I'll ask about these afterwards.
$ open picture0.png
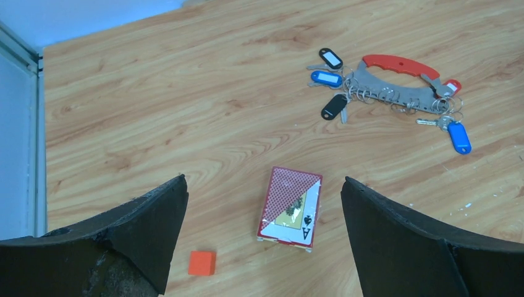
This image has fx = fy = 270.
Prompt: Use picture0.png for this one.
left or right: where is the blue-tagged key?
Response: right

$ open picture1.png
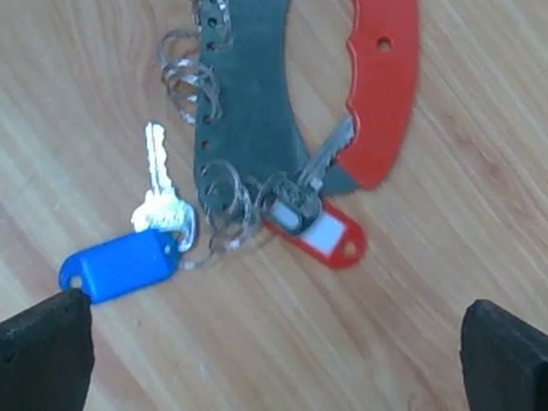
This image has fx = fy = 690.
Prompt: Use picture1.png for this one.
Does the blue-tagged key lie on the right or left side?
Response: left

